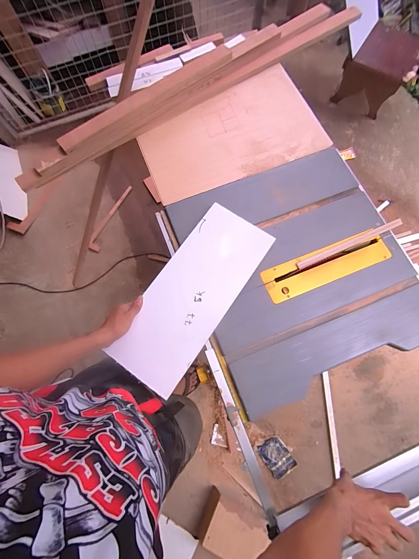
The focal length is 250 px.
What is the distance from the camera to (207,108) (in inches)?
31.63

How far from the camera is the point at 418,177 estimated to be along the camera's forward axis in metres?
1.67

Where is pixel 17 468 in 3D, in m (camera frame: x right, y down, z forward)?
(-0.153, 0.152, 0.197)

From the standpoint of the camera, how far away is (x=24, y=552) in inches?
5.58

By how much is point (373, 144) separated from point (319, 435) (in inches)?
74.65

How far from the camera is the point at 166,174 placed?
74.9 cm

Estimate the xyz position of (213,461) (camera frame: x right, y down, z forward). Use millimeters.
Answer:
(18, 901, 1221)

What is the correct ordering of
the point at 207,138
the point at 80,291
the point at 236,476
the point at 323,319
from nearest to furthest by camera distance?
the point at 323,319, the point at 207,138, the point at 236,476, the point at 80,291

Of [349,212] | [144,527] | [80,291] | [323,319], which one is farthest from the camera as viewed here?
[80,291]

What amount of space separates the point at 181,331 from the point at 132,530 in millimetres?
416

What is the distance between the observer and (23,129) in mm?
1536

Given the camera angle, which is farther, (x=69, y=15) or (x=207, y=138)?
(x=69, y=15)

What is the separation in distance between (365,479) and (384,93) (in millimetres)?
2162

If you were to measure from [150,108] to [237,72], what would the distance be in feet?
1.09

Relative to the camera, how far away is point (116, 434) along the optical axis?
0.30m

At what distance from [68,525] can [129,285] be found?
1.34 m

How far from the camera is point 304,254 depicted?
66.8 cm

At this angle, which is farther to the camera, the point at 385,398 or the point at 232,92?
the point at 385,398

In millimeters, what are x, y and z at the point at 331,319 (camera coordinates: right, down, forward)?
(313, 102, 631)

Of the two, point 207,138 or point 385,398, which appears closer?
point 207,138

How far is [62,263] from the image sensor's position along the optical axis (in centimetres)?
142.7

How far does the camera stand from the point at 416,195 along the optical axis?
1.64 metres

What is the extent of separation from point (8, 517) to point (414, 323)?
0.79 meters
